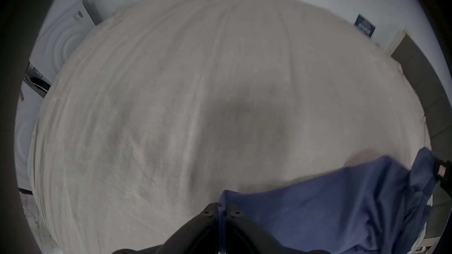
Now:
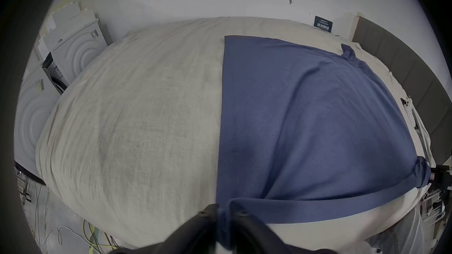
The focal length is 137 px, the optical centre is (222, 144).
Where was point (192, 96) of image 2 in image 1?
hidden
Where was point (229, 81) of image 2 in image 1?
hidden
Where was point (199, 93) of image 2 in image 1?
hidden
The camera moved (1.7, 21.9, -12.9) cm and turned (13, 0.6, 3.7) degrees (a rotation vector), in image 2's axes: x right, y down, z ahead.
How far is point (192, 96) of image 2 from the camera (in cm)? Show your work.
Match in image 1: hidden, so can't triangulate
Depth by eye ≈ 21.1 cm
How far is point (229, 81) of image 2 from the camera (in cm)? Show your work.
Match in image 1: hidden, so can't triangulate
Depth by eye ≈ 22.7 cm
